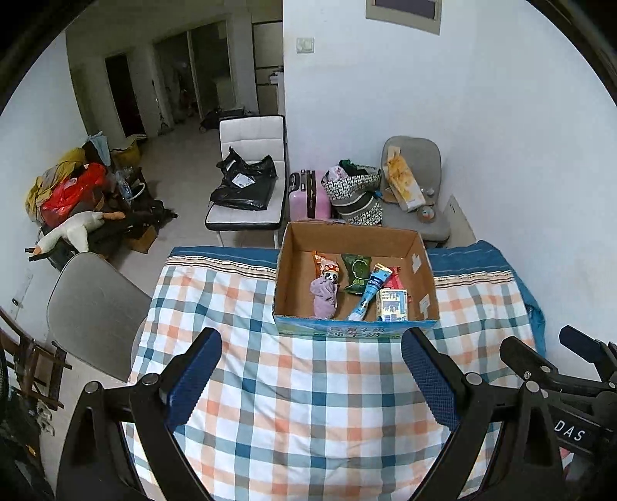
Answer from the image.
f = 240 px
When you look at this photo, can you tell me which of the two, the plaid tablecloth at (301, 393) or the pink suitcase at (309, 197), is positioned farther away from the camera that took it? pink suitcase
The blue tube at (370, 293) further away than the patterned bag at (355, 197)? no
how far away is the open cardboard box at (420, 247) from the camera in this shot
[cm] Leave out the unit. 54.6
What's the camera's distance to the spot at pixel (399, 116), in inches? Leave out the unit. 42.0
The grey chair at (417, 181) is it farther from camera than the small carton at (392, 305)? yes
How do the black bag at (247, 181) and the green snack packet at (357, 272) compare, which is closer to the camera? green snack packet
